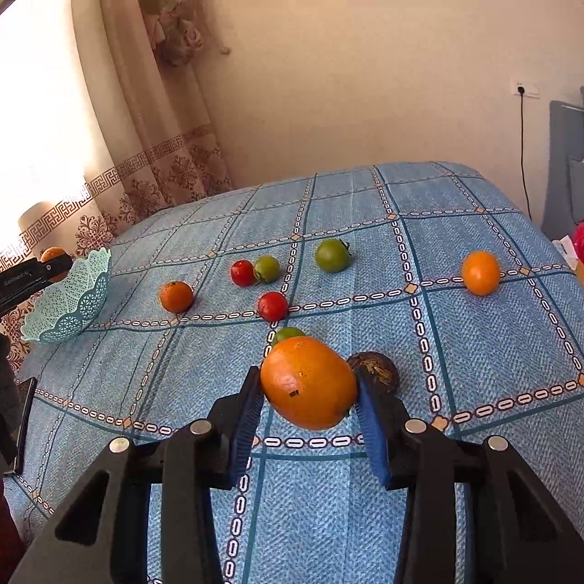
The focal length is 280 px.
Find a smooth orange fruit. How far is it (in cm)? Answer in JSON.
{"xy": [306, 382], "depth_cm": 10.1}
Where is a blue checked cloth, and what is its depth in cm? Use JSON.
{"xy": [525, 363], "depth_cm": 15.4}
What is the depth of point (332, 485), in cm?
14.5
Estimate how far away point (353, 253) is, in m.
0.31
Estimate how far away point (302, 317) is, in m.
0.26
